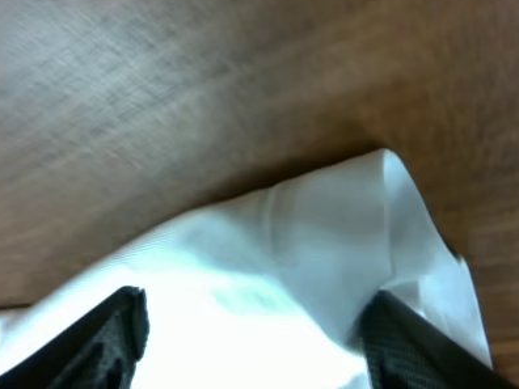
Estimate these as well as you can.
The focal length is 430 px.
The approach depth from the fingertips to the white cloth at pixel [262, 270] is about 0.7 cm.
